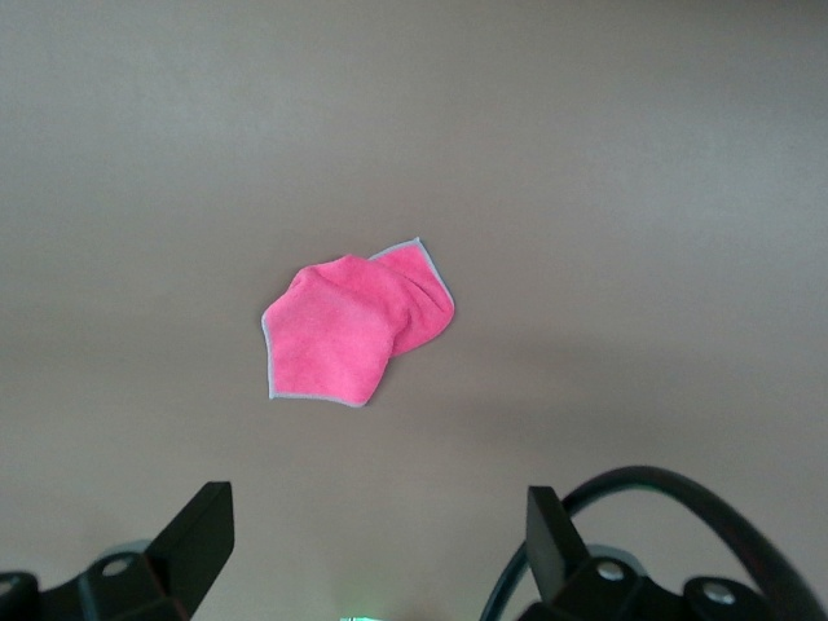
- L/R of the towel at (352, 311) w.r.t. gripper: left
